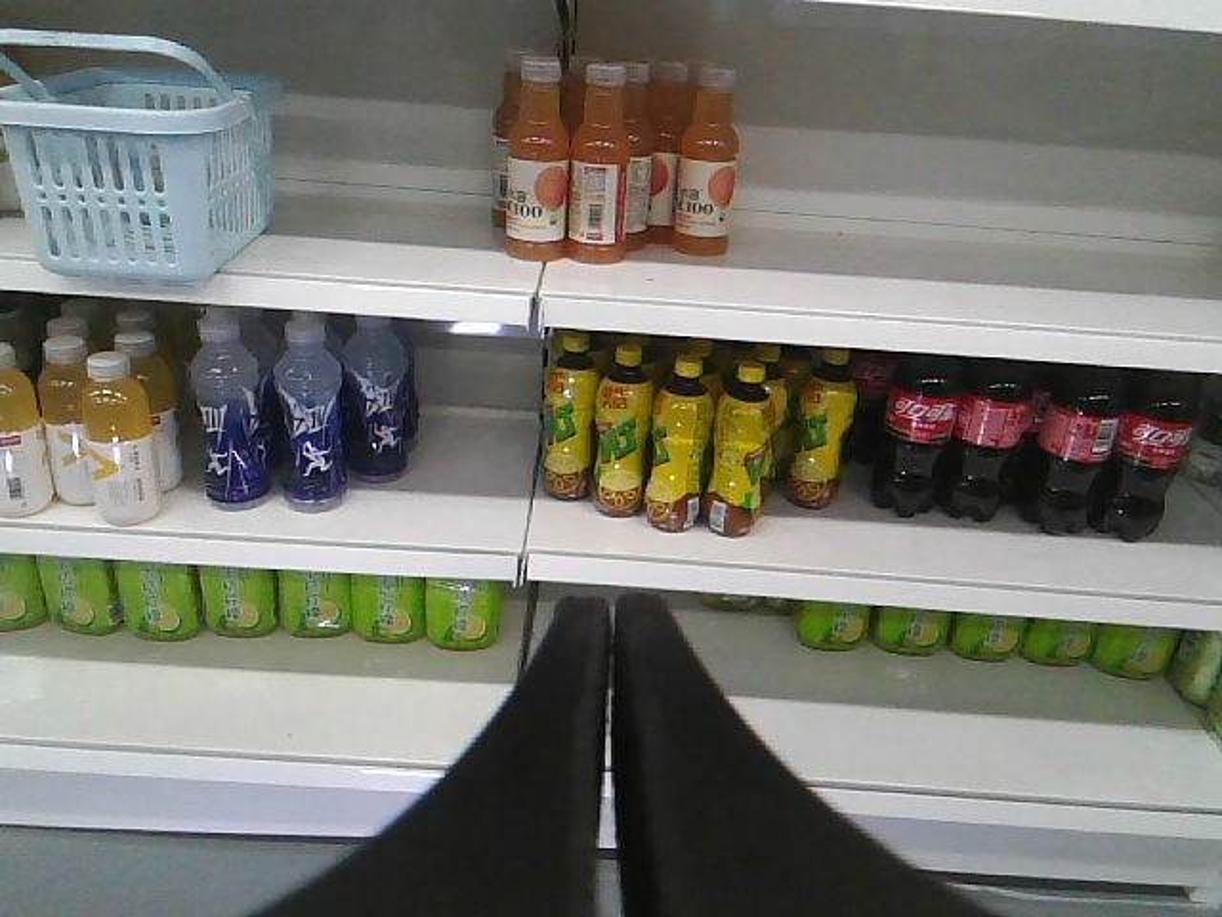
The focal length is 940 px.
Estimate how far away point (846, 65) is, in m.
1.150
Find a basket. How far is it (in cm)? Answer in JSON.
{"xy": [142, 167], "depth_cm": 75.7}
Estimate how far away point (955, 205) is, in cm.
121.5
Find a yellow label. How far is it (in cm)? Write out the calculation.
Location: (569, 386)
Opposite edges: (545, 419), (593, 422)
Span in the image = sqrt((593 - 545)^2 + (422 - 419)^2) = 48 px
Real span ≈ 5.6 cm
Distance = focal length * real span / span in the image = 940 * 5.6 / 48 = 109.7 cm
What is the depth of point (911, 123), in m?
1.176
